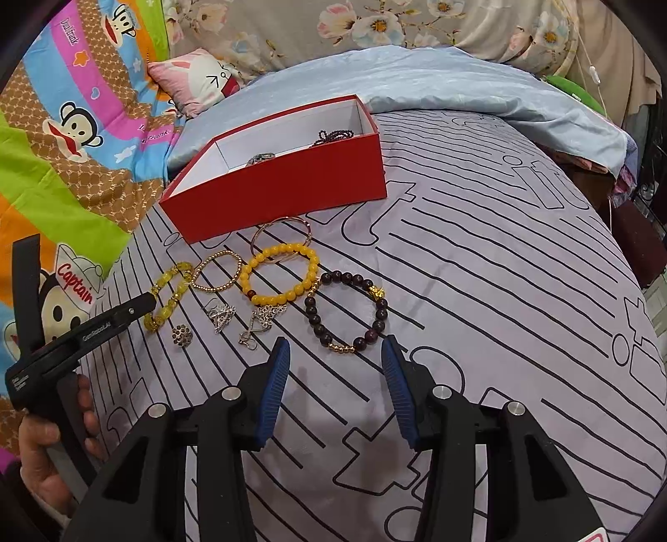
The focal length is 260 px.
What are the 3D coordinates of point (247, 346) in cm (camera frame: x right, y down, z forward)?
(-6.3, 4.7, 17.5)

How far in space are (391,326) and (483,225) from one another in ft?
0.390

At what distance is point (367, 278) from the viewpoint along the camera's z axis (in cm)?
18.6

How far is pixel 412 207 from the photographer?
0.219m

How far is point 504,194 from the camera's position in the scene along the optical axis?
0.203 m

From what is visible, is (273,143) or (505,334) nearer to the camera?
(505,334)

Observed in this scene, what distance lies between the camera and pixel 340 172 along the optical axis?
0.209 m

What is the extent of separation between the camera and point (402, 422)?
79mm

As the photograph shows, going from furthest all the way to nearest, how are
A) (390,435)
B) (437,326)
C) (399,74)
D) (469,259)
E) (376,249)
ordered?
(399,74), (376,249), (469,259), (437,326), (390,435)

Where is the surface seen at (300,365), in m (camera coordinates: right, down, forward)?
(-0.022, 0.054, 0.158)

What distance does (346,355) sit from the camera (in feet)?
0.511

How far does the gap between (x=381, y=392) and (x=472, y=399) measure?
2.13 inches

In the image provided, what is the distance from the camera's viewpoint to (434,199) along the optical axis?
21.9 centimetres

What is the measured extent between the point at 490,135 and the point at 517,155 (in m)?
0.066

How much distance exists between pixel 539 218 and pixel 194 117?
107.5 centimetres

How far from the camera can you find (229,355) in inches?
6.84

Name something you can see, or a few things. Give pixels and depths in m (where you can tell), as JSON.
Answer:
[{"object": "gold bead bracelet", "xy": [217, 272]}, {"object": "red box", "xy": [292, 184], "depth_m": 0.216}, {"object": "orange bead bracelet", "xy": [279, 273]}, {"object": "grey striped bedspread", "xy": [480, 292], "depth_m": 0.157}, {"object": "thin bangle", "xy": [282, 238]}, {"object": "dark bead bracelet", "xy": [348, 311]}]

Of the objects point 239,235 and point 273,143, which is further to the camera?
point 273,143
